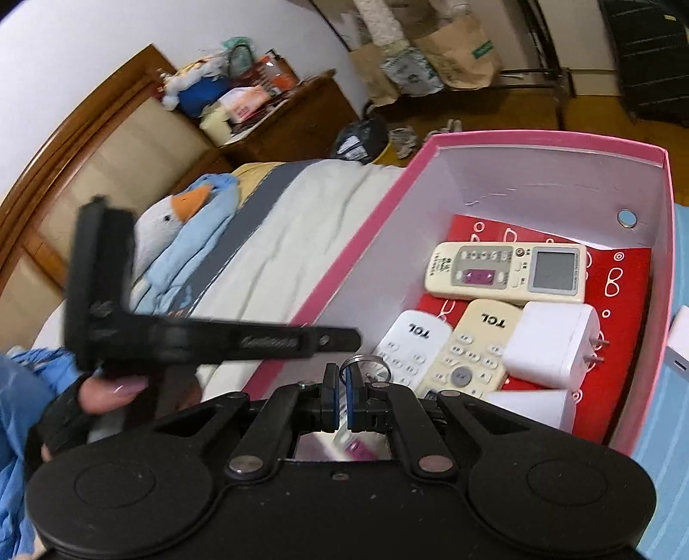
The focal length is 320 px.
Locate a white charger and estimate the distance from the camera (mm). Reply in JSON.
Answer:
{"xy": [553, 349], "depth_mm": 160}

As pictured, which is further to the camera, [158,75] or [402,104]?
[402,104]

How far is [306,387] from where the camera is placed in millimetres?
100

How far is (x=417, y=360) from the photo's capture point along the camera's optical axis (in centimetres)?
23.9

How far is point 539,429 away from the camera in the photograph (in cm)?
6.2

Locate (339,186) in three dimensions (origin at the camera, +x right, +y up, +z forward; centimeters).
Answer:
(-0.3, 18.8, 51.8)

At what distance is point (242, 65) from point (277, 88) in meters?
0.260

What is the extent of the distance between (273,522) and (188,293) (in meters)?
0.646

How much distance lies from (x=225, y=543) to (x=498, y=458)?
0.175ft

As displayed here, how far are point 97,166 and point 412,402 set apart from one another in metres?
1.167

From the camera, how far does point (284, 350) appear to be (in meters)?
0.171

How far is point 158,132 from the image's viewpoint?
0.836m

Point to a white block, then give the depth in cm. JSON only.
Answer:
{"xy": [534, 407], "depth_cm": 14.7}

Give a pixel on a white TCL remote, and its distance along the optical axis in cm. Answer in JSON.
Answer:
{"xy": [409, 346], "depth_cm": 25.0}

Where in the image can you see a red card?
(620, 284)

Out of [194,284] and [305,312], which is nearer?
[305,312]

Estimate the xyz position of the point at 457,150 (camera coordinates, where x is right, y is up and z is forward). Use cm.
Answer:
(10.0, 12.7, 24.3)

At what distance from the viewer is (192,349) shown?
13.2cm

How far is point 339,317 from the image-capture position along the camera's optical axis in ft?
0.783

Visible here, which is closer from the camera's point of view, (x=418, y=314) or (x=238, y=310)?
(x=418, y=314)

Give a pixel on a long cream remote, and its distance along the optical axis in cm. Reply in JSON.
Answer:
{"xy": [506, 271], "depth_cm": 22.9}

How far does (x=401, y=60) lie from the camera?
108.1cm

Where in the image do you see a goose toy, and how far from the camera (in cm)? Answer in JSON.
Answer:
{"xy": [172, 215], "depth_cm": 66.5}
